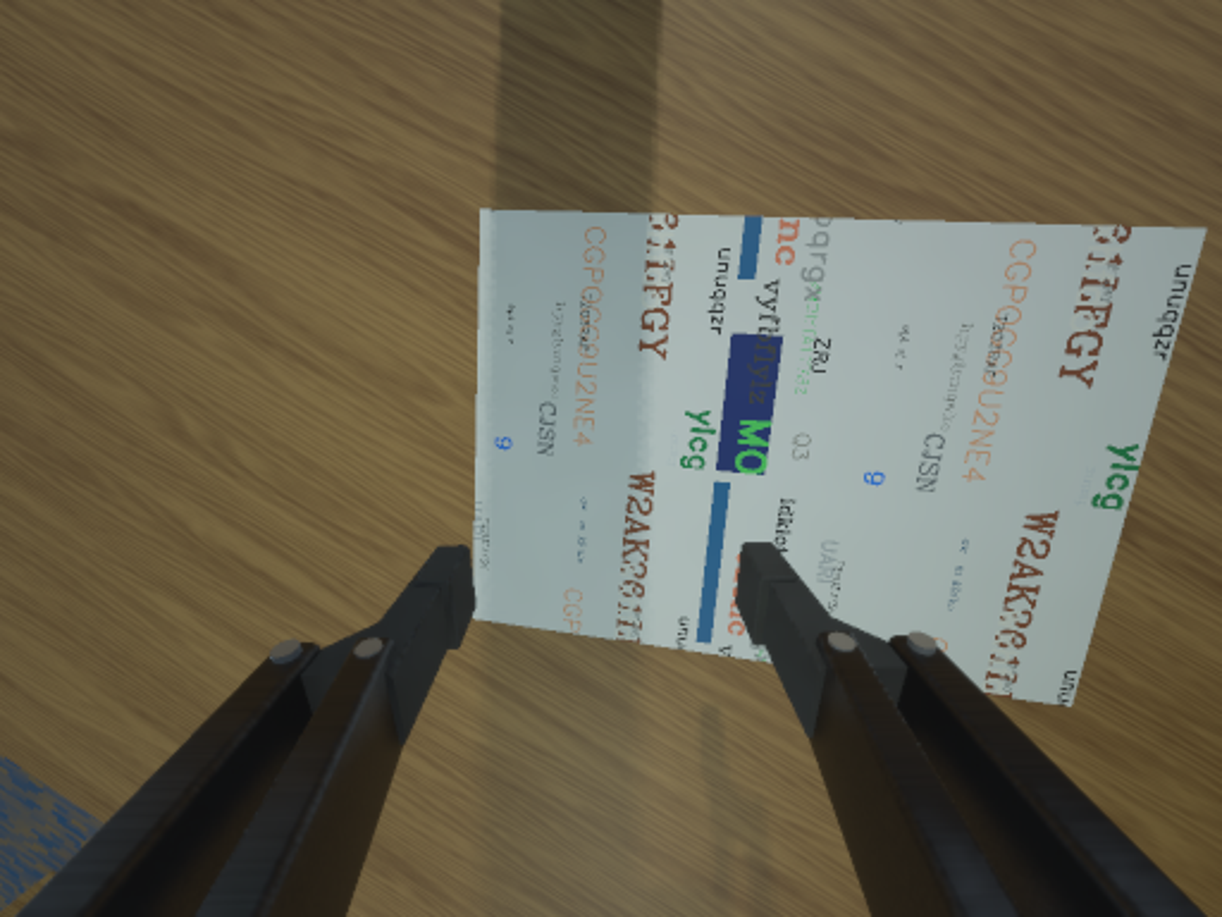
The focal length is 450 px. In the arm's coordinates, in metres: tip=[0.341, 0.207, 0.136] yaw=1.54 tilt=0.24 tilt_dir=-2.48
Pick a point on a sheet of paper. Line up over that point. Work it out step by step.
Sheet of paper: pixel (817, 426)
Spot straight below the gripper: (638, 487)
Error right in the picture ≈ 0.083 m
Error up in the picture ≈ 0.032 m
Picture right, in the arm's axes = (cos(yaw), sin(yaw)) = (cos(1.54), sin(1.54)) = (0.031, 1.000)
Picture up, in the arm's axes = (-sin(yaw), cos(yaw)) = (-1.000, 0.031)
Move = error right × picture right + error up × picture up = 0.083 × (0.031, 1.000) + 0.032 × (-1.000, 0.031) = (-0.029, 0.084) m
Goal = tip + move = (0.341, 0.207) + (-0.029, 0.084) = (0.312, 0.291) m
Length of the move = √((-0.029)² + 0.084²) = 0.089 m
Lined up already (within 0.02 m)? 0.089 ≥ 0.02, so no
